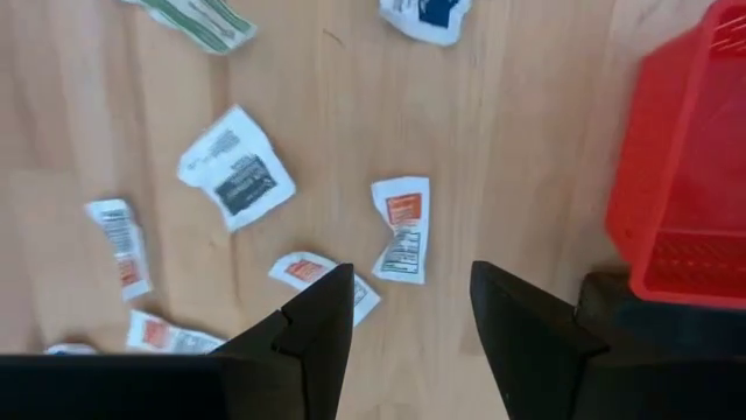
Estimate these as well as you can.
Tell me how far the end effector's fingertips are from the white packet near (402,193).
10.0 cm
